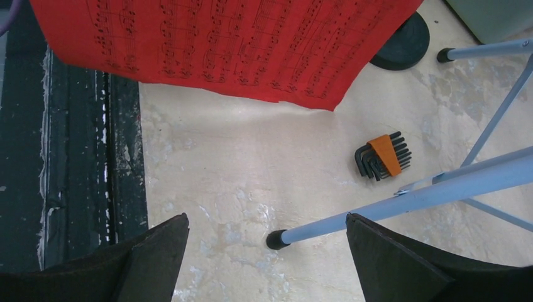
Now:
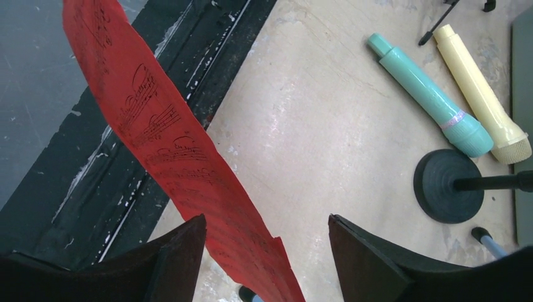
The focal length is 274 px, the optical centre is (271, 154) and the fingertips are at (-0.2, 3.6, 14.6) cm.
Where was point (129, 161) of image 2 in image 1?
[84, 198]
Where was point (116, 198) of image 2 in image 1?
[94, 240]
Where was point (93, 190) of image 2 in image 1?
[66, 247]
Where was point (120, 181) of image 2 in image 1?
[87, 222]
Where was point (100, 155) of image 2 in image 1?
[51, 211]
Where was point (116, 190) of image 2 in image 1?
[88, 232]
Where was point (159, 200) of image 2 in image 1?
[140, 217]
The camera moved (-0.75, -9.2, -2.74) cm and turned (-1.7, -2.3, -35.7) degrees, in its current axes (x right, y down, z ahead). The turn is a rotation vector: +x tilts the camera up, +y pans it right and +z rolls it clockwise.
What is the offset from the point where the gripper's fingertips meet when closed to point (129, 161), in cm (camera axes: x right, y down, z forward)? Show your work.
In image 1: (84, 198)
Lens distortion: small
Without the rotation = (84, 198) rotated by (1.7, 2.3, 35.7) degrees = (110, 78)
Shift in y = 78 − 161 = -83 px
Pixels from centre = 78 − 154 = -76 px
Depth = (focal length × move down − pixels from centre × move ahead) / shift = (274 × (-9.2) − (-76) × (-2.74)) / (-83) = (-2520.8 − 208.24) / (-83) = -2729.04 / (-83) = 32.9 cm
Right of the camera ≈ -17.2 cm
Down from the camera ≈ 0.9 cm
Offset = (right, down, depth) − fingertips = (-17.2, 0.9, 32.9) − (-0.2, 3.6, 14.6) = (-17.0, -2.7, 18.3) cm
Between the fingers? no
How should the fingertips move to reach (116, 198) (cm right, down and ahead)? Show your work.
In image 1: (94, 240)
Lens distortion: small
Without the rotation = (94, 240) rotated by (1.7, 2.3, 35.7) degrees = (95, 117)
Shift in y = 117 − 198 = -81 px
Pixels from centre = 117 − 154 = -37 px
Depth = (focal length × move down − pixels from centre × move ahead) / shift = (274 × (-9.2) − (-37) × (-2.74)) / (-81) = (-2520.8 − 101.38) / (-81) = -2622.18 / (-81) = 32.4 cm
Right of the camera ≈ -18.6 cm
Down from the camera ≈ 5.3 cm
Offset = (right, down, depth) − fingertips = (-18.6, 5.3, 32.4) − (-0.2, 3.6, 14.6) = (-18.4, 1.7, 17.8) cm
Between the fingers? no
